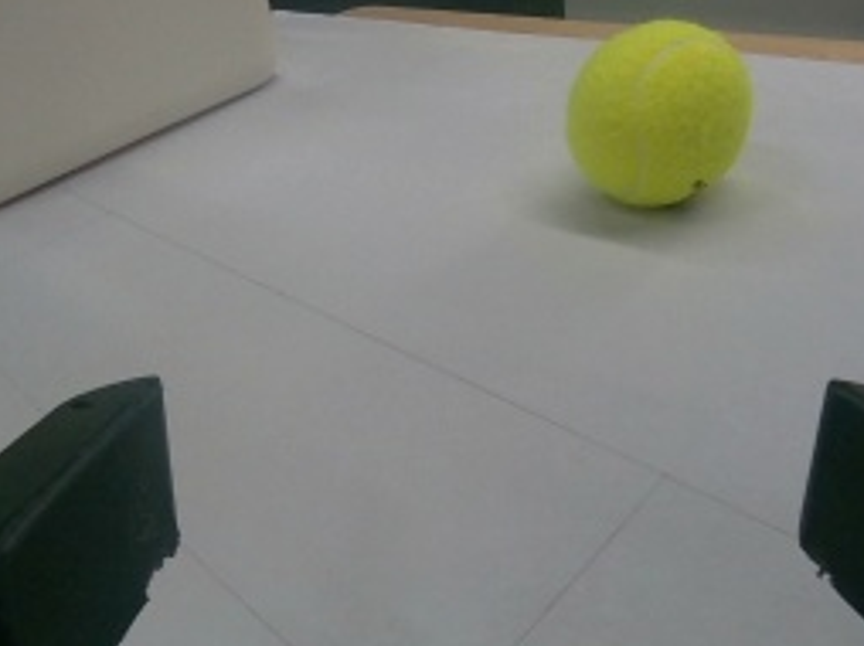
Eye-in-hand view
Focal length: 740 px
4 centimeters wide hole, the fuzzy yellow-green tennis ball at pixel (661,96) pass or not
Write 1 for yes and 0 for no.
0
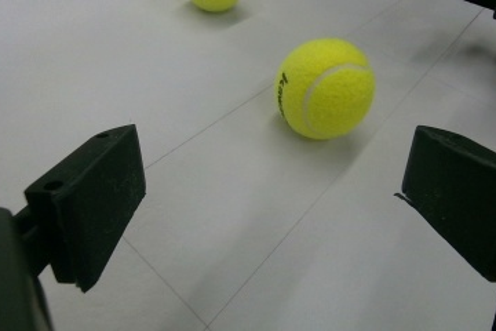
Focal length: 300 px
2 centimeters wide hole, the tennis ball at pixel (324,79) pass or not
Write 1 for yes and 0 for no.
0
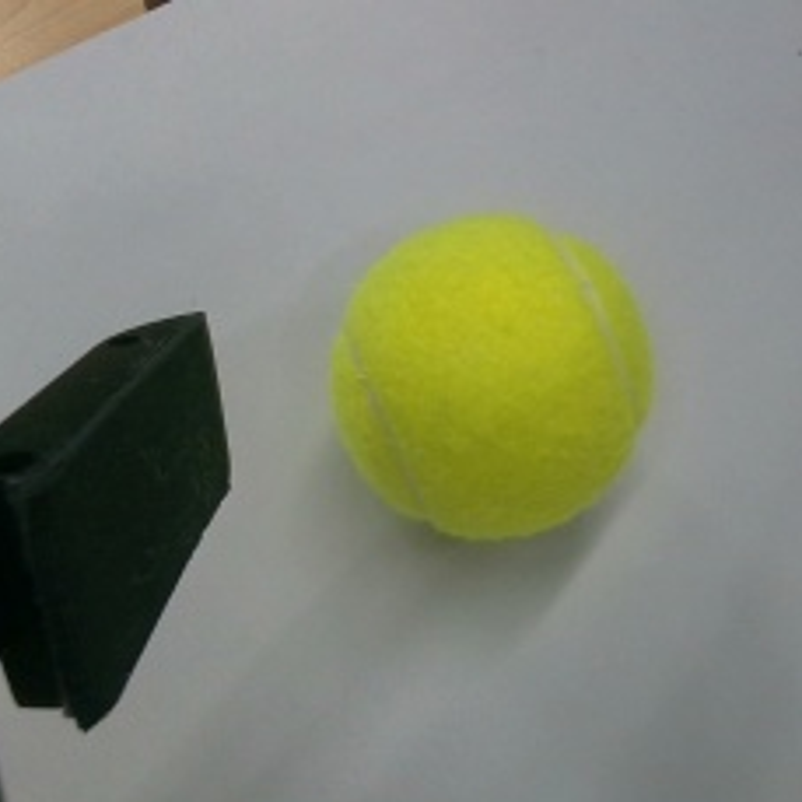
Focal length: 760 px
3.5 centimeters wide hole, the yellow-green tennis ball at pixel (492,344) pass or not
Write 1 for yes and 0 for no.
0
